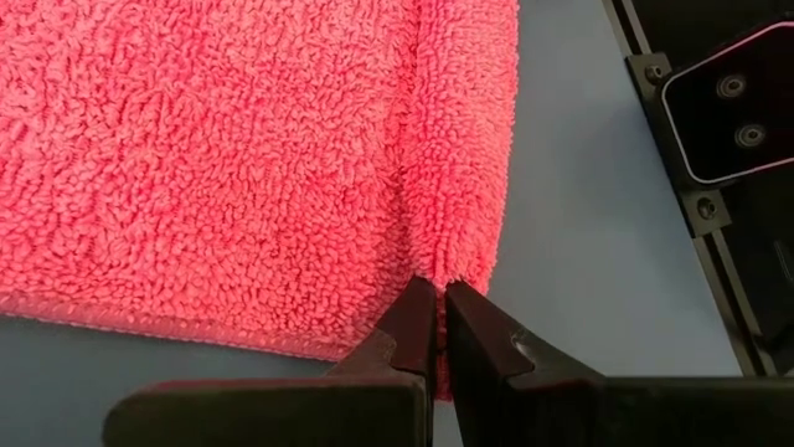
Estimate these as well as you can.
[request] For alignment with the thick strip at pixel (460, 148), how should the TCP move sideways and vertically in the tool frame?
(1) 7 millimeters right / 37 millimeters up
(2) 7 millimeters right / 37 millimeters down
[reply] (1) 7 millimeters right / 37 millimeters up
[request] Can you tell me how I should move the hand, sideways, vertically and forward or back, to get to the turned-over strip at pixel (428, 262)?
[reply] 3 millimeters left / 10 millimeters up / 0 millimeters back.
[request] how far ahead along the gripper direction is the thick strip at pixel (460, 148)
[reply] 20 millimeters.
